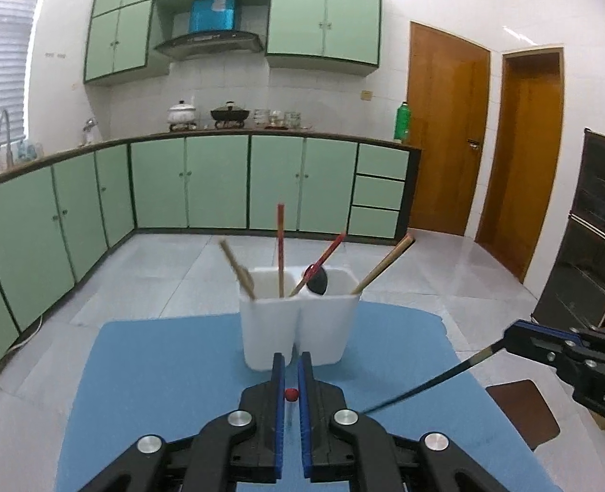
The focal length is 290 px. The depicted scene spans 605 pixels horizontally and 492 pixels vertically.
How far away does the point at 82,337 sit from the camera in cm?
96.5

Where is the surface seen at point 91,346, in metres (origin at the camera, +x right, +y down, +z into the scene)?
(-0.890, 0.390, 0.935)

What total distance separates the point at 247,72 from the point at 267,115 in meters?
0.612

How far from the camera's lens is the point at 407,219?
2.085m

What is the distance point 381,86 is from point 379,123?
33.9 cm

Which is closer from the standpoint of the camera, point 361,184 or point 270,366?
point 270,366

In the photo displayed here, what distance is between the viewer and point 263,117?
190.2 centimetres

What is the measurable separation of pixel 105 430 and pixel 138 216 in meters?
2.127

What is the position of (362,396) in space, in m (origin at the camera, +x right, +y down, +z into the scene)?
(0.081, 0.192, 0.334)

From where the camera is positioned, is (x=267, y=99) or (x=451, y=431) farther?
(x=267, y=99)

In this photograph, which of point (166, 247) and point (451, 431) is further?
point (166, 247)

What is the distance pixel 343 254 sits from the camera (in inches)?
76.95

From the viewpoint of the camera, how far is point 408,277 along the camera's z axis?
1725 millimetres

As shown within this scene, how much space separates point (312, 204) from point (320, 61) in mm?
1074

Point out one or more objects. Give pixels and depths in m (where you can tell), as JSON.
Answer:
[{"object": "blue cloth", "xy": [166, 390], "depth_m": 0.309}, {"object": "dark cabinet", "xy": [599, 227]}, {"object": "red-and-wood chopstick", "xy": [290, 394]}]

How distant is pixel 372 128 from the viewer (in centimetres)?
230.5

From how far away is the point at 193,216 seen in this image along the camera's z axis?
6.720ft

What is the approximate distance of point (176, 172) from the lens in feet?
6.260
